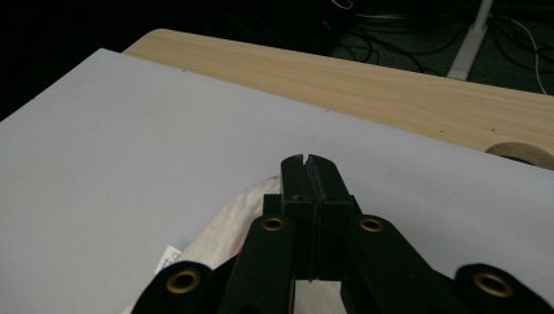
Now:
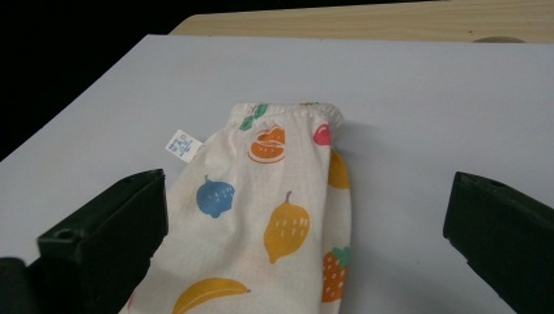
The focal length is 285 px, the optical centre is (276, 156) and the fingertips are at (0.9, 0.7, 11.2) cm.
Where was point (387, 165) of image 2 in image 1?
out of view
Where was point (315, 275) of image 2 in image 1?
out of view
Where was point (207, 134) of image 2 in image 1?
[188, 237]
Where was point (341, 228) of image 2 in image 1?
out of view
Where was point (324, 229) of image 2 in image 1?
out of view
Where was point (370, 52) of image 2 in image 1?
[391, 146]
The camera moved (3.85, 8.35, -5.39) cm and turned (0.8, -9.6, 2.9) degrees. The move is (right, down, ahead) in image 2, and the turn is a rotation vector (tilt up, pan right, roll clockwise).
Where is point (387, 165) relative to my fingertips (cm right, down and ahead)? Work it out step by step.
Same point in image 1: out of view, so can't triangulate
Estimated depth ≈ 18.0 cm
Right of the camera = (x - centre x) * depth / focal length = (387 - 276) * 18.0 / 285 = 7.0 cm
Down from the camera = (y - centre y) * depth / focal length = (165 - 156) * 18.0 / 285 = 0.6 cm
From the fingertips = (right, down, depth) - fingertips = (7.0, 0.6, 18.0) - (0.9, 0.7, 11.2) = (6.1, -0.1, 6.8) cm
Would the fingertips close on that exact spot? no
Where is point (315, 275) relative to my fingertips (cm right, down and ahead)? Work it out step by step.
Same point in image 1: out of view, so can't triangulate
Estimated depth ≈ 14.1 cm
Right of the camera = (x - centre x) * depth / focal length = (315 - 276) * 14.1 / 285 = 1.9 cm
Down from the camera = (y - centre y) * depth / focal length = (275 - 156) * 14.1 / 285 = 5.9 cm
From the fingertips = (right, down, depth) - fingertips = (1.9, 5.9, 14.1) - (0.9, 0.7, 11.2) = (1.0, 5.2, 2.9) cm
Would the fingertips close on that exact spot? no
